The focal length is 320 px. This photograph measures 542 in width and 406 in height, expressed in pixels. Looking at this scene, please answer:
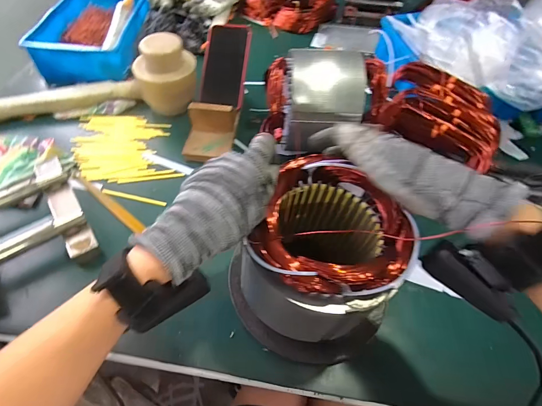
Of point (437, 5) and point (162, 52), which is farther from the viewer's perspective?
point (437, 5)

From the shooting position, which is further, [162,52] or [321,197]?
[162,52]

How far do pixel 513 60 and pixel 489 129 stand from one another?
144mm

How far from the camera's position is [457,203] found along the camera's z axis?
247 millimetres

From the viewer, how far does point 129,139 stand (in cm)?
56.5

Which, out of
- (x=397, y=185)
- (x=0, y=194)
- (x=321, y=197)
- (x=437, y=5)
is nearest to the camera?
(x=397, y=185)

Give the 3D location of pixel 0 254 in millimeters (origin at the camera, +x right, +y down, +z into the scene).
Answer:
(-347, 66, 369)

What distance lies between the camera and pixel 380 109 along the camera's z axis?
1.573 feet

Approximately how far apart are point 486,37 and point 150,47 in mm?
588

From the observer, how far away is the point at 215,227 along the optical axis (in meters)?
0.227

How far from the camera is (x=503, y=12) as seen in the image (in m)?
0.596

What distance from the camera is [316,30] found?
2.719 feet

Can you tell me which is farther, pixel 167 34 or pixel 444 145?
pixel 444 145

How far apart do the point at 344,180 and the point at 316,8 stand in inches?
26.93

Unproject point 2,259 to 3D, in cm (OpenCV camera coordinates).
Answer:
(-34.6, 7.2, 37.1)

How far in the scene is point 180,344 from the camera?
0.368 meters

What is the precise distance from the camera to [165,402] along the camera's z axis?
0.910 meters

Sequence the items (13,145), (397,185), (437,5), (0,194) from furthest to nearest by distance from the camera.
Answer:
(437,5) → (13,145) → (0,194) → (397,185)

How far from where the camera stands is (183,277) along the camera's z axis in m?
0.217

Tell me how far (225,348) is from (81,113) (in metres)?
0.515

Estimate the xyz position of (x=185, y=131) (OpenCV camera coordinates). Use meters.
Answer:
(-0.163, -0.135, 0.583)

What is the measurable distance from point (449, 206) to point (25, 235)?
47.8 cm

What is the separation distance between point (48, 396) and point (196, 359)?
0.593 feet
